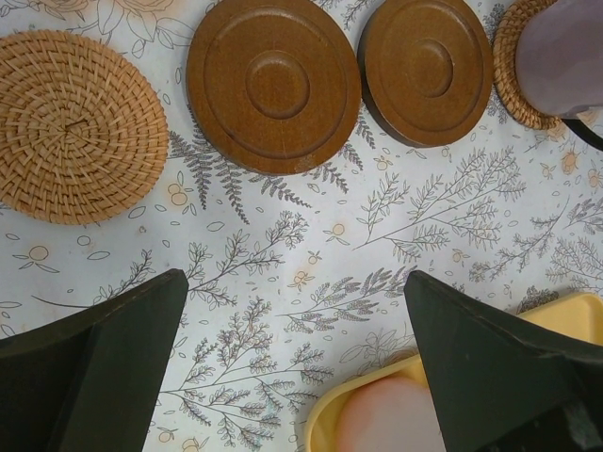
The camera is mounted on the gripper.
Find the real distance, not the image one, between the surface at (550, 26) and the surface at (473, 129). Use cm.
About 8.1 centimeters
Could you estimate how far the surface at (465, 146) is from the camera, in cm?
About 28.4 centimeters
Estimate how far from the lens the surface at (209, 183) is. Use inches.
About 8.7 inches
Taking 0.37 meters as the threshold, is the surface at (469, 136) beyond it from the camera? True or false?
False
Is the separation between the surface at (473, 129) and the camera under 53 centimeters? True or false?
True
